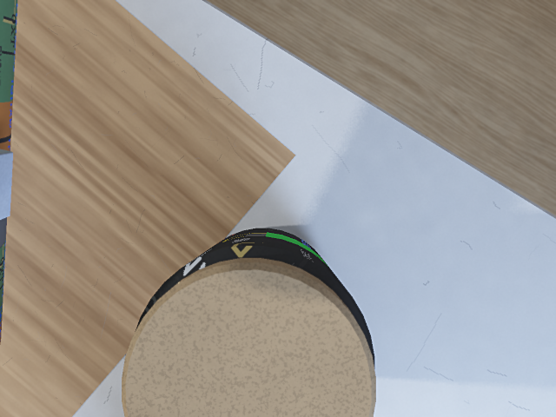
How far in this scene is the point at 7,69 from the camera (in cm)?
12.4

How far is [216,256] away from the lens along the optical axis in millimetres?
154

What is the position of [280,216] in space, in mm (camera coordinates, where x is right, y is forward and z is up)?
(1, 268, -5)

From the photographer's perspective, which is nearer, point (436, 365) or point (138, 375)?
point (138, 375)

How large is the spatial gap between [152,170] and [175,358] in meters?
0.15

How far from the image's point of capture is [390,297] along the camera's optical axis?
269 mm

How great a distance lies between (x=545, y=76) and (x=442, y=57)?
0.863 ft

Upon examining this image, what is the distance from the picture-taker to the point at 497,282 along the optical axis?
269mm

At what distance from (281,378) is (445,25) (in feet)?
3.87

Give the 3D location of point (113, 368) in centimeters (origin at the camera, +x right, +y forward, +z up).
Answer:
(-10.0, 26.9, -9.8)

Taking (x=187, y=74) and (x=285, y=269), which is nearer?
(x=285, y=269)

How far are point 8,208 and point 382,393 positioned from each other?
231 millimetres

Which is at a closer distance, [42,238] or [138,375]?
[138,375]

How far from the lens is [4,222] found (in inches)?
5.49

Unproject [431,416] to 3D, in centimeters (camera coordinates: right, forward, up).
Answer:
(9.4, 27.0, -12.7)

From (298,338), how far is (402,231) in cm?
15.1

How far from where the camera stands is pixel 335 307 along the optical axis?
136 mm

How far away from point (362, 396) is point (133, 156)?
19.5 centimetres

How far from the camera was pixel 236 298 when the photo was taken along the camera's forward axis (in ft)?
0.45

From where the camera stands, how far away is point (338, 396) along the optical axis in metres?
0.14

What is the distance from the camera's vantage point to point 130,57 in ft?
0.87
